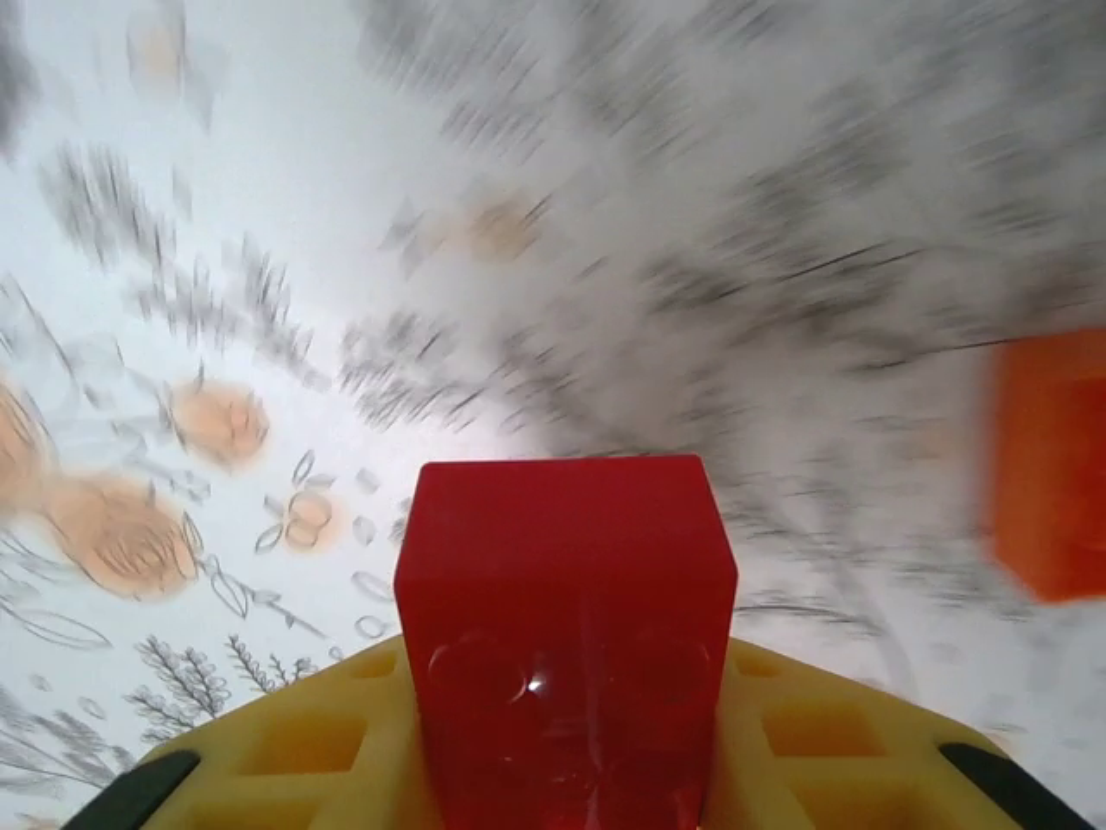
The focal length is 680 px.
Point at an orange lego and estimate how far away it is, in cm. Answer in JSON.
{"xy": [1049, 436], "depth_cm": 11.8}
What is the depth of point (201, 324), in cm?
12.8
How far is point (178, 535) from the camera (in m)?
0.146
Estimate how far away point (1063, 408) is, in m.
0.114
